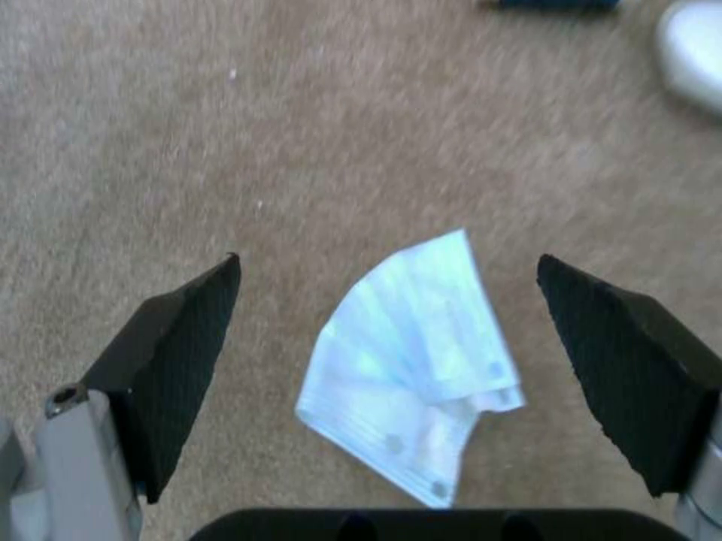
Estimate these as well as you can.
What distance separates the point at [643, 312] from the camera in centimeters? Answer in JSON.
=> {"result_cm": 8.7}
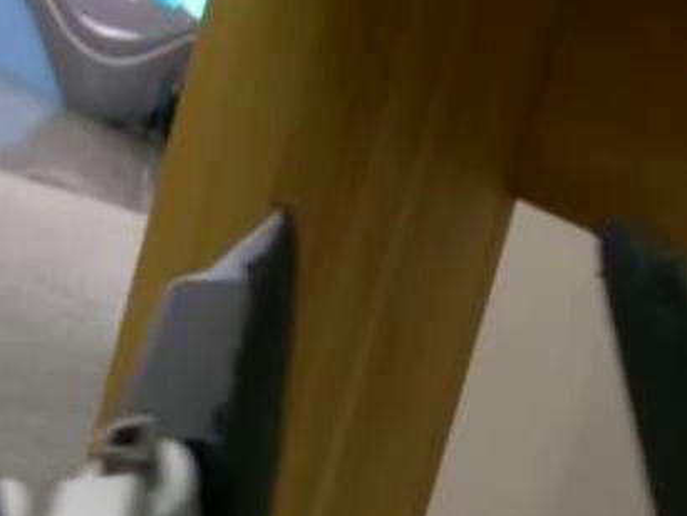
What distance separates the point at [141, 59] from the camera in centimeters? Answer in JSON.
=> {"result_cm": 558.0}
